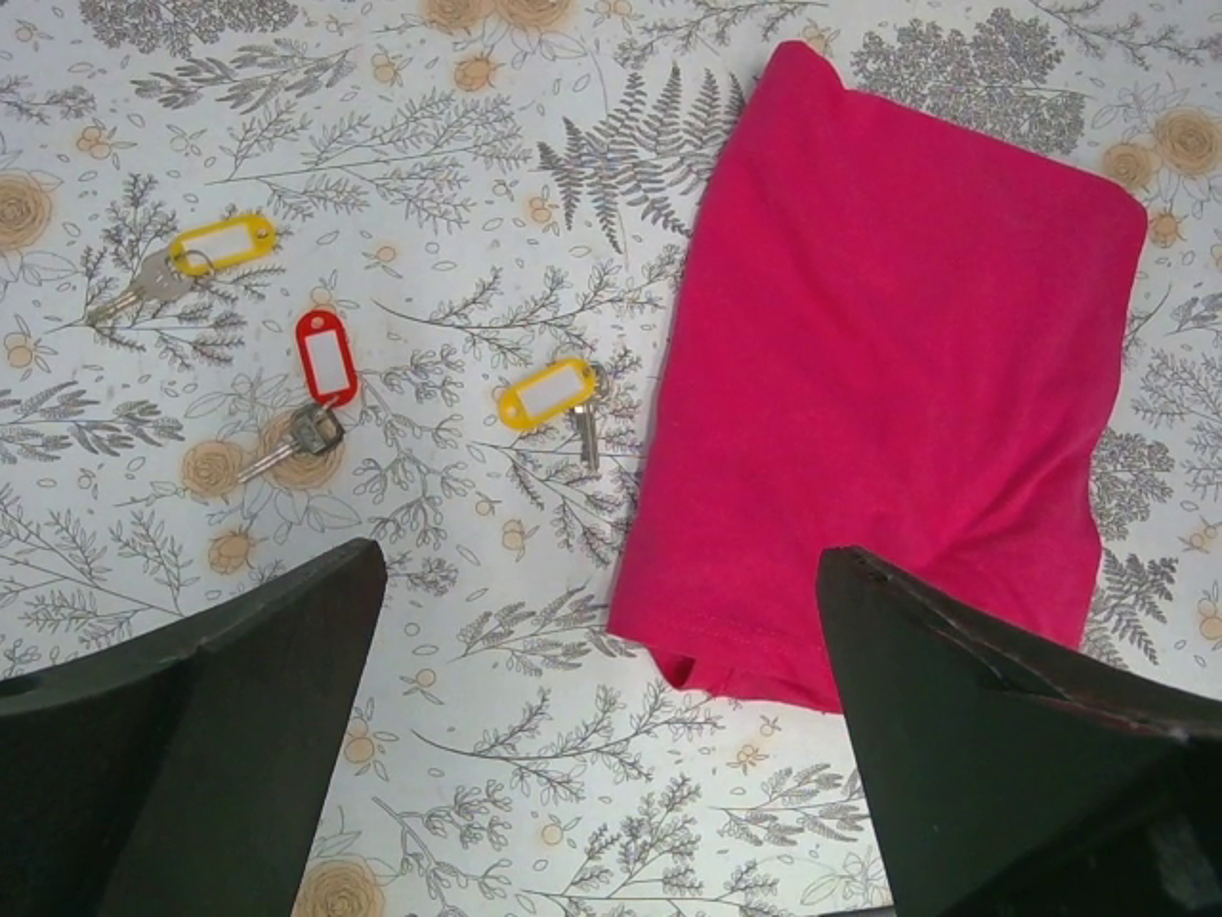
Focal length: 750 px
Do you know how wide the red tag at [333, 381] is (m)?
Just about 0.022 metres.
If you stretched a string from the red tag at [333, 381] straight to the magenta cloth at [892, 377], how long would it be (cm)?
Best guess: 26.4 centimetres.
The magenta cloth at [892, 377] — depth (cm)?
Approximately 35.3 centimetres.
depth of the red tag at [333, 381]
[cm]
The red tag at [333, 381] sits about 34.7 centimetres away.
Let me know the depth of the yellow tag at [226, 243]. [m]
It's about 0.353 metres away.
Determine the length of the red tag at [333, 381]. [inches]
It's 1.9 inches long.
